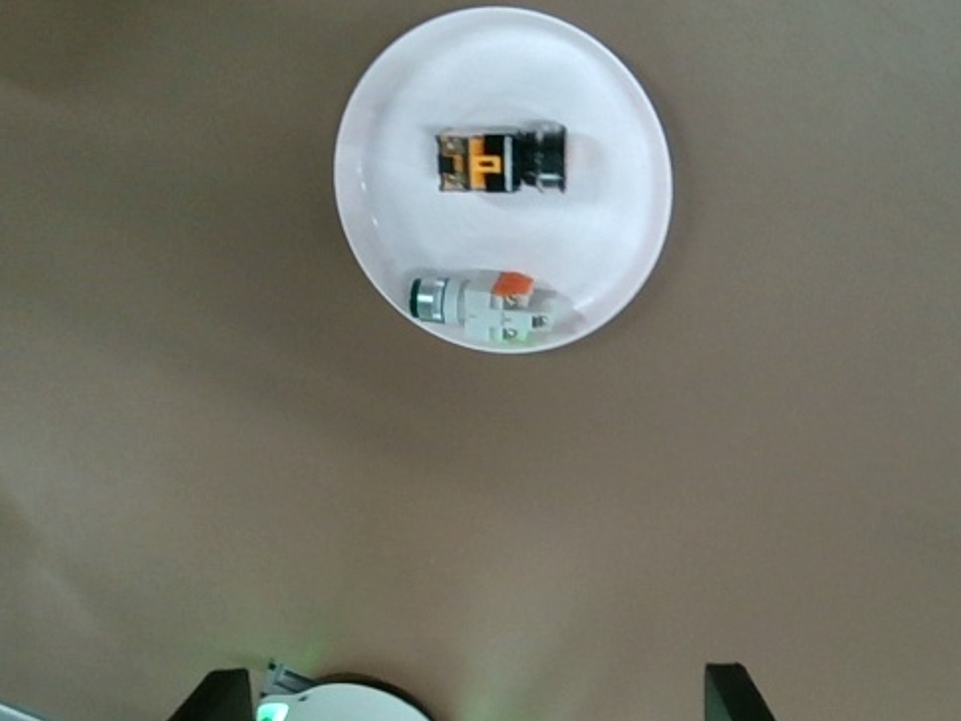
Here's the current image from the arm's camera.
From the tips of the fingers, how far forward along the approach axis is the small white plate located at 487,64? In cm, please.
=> 25.4 cm in the pointing direction.
